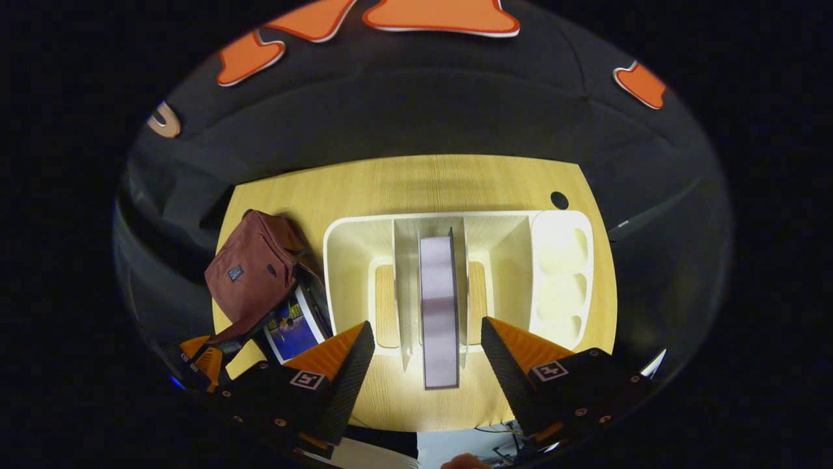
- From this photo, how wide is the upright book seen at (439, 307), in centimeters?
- Just about 2.9 cm.
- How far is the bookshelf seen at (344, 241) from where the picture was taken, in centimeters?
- Close to 27.2 cm.
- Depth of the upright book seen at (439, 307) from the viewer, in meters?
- Looks like 0.155 m.
